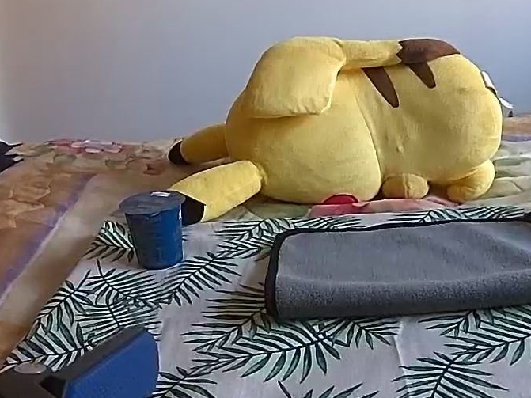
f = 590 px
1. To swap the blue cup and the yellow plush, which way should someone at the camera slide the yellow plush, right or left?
left
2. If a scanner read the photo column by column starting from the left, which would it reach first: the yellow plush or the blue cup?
the blue cup
